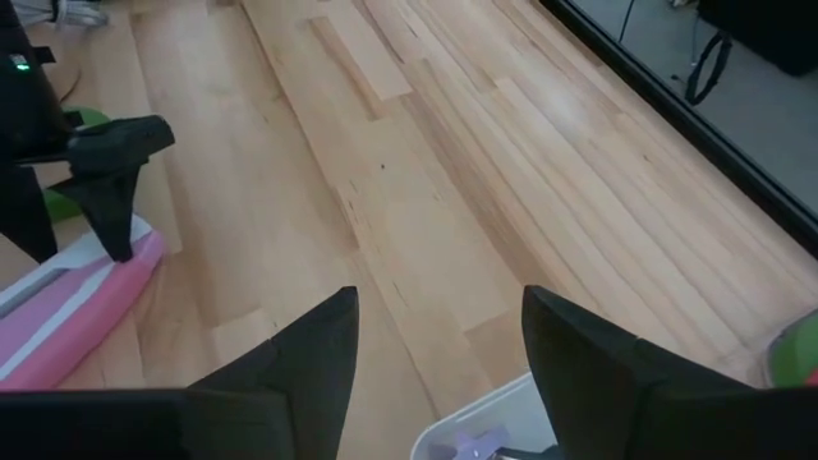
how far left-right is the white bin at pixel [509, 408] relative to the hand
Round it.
right 5 cm
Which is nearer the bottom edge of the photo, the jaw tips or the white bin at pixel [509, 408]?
the white bin at pixel [509, 408]
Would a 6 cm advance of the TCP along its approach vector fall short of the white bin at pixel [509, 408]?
yes
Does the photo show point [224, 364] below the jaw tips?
yes
